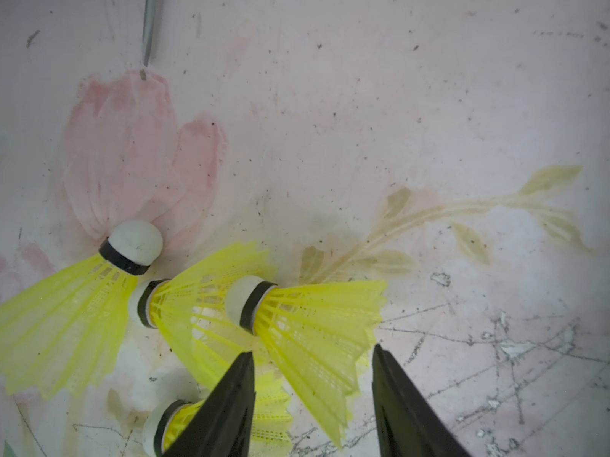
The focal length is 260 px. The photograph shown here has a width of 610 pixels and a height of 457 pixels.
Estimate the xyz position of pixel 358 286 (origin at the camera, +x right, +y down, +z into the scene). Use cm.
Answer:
(2.9, 3.0, 14.0)

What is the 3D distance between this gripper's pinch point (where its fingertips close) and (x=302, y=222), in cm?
7.2

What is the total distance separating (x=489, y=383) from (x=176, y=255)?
189mm

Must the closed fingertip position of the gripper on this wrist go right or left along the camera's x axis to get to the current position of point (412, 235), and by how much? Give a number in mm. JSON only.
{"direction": "right", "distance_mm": 54}

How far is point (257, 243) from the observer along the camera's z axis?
15.2cm

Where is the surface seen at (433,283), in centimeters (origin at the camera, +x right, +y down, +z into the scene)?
(6.9, 2.8, 13.6)

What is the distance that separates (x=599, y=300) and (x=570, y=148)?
0.07 meters

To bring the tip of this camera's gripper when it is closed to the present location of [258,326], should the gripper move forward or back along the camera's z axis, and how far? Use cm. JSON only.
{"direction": "forward", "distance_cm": 2.8}

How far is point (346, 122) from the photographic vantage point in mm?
139

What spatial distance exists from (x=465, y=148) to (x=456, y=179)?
1.6 centimetres

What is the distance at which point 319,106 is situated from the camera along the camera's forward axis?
0.14 meters

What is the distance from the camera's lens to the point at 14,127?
176 millimetres

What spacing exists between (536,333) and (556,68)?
4.91 inches

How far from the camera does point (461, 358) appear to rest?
5.36 inches

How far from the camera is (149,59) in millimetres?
156

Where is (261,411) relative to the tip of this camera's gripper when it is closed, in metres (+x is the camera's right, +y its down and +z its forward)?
(-0.029, 0.054, 0.060)

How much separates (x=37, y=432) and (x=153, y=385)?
0.10 meters

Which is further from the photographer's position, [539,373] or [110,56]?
[110,56]

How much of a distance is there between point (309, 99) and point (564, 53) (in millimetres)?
127

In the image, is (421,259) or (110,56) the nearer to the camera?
(421,259)

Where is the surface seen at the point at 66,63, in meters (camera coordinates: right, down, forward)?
(-0.151, -0.098, 0.166)

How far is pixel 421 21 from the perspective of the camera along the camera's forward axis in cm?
12.9

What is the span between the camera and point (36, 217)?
17.7 cm

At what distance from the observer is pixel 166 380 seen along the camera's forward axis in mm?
168
